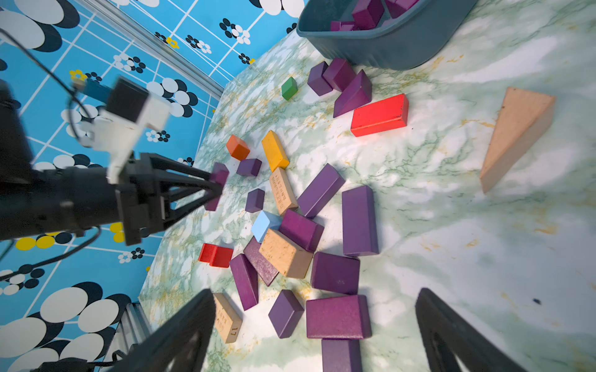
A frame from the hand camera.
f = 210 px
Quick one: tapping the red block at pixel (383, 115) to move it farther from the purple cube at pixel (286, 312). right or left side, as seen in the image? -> Left.
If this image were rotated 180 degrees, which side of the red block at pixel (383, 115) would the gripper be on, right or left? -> Right.
